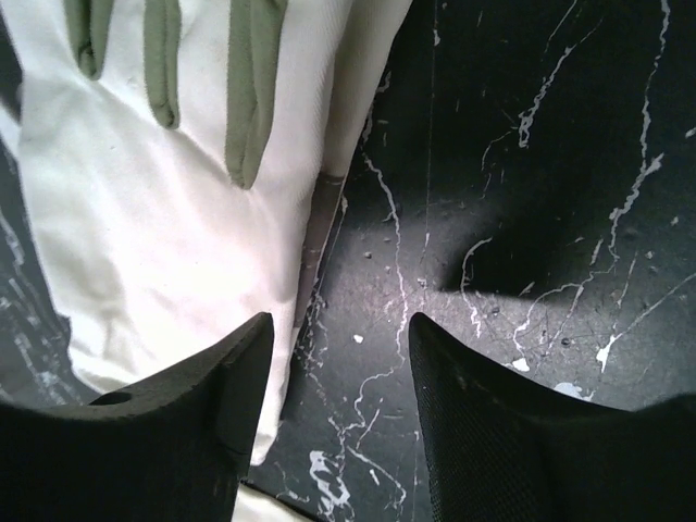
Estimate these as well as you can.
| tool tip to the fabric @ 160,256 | 90 mm. |
